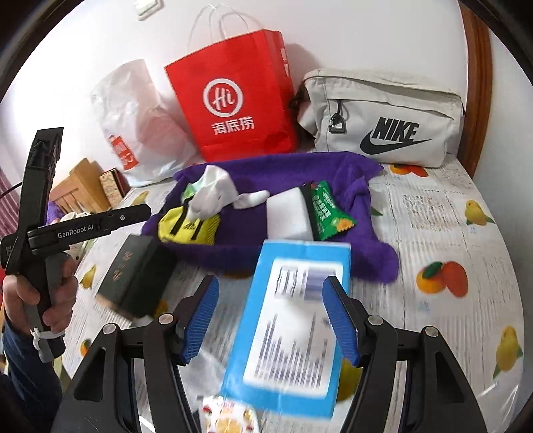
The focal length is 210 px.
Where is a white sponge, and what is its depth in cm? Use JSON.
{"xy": [287, 215], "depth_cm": 24.9}
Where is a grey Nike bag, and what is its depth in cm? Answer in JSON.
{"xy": [385, 116], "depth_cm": 27.9}
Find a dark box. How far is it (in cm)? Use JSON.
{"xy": [132, 287], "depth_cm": 20.5}
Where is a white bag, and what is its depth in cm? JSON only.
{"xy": [152, 148], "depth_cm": 38.6}
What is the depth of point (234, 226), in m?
0.309
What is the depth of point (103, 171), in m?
0.727
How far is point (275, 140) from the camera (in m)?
0.392
